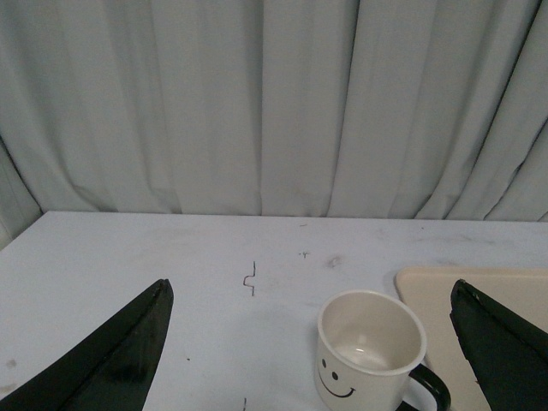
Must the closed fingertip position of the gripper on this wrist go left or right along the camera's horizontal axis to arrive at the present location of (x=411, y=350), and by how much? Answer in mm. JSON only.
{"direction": "right", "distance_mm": 115}

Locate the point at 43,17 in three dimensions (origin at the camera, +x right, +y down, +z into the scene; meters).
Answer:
(-0.296, -0.248, 0.435)

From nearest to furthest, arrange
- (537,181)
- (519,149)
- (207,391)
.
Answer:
(207,391), (519,149), (537,181)

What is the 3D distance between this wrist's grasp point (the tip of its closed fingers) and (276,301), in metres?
0.356

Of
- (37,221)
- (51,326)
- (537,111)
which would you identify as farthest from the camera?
(37,221)

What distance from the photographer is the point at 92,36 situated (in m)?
0.434

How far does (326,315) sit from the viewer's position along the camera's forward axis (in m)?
0.326

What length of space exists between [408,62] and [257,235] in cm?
33.8

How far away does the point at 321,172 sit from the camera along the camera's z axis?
0.551 meters

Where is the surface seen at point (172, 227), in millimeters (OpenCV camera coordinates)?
(-175, 29, 590)

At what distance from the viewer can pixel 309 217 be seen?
62.1 cm

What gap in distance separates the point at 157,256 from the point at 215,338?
18.7 centimetres

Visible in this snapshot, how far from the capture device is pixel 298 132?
19.94 inches

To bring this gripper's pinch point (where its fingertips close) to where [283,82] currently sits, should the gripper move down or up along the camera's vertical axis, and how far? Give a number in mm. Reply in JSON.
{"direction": "up", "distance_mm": 196}

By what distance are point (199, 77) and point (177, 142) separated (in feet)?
0.344

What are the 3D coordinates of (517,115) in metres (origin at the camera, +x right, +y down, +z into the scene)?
(0.345, -0.135, 0.479)

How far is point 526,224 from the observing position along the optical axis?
24.12 inches

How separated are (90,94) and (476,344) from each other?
1.749ft

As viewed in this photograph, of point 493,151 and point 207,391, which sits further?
point 493,151

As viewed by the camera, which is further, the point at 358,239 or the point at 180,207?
the point at 180,207

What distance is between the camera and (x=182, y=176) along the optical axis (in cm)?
55.6

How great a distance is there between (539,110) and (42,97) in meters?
0.713

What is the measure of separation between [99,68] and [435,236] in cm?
57.3

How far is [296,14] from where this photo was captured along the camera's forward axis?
41.9 centimetres

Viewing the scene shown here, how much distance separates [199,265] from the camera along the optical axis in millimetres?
505

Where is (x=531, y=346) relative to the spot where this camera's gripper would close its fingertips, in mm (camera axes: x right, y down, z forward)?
(47, 8, -29)

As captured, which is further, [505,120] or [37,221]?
[37,221]
